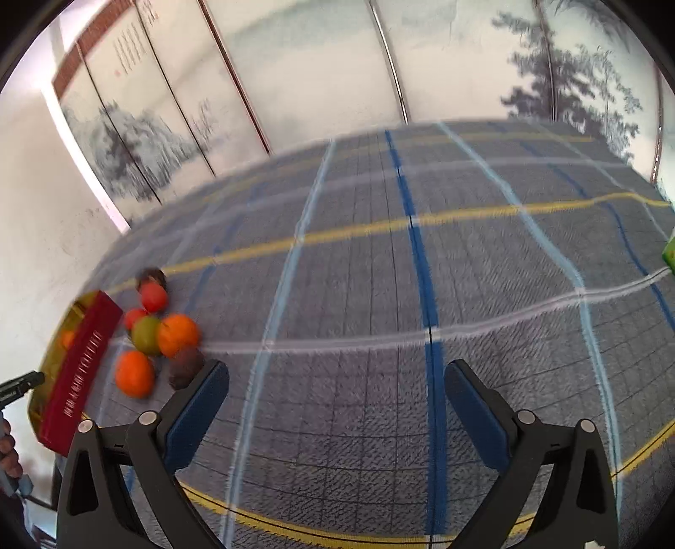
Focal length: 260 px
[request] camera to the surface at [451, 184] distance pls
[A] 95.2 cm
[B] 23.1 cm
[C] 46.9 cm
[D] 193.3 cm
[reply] B
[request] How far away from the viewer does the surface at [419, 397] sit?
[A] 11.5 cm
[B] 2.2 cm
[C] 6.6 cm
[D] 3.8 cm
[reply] A
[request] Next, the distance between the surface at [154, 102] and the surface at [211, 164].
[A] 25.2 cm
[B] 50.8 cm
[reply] B
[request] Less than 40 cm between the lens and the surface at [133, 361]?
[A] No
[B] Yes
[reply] B
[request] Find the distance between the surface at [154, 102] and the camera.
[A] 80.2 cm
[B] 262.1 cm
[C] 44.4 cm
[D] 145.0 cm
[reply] A
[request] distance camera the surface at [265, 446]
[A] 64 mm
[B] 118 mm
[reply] B
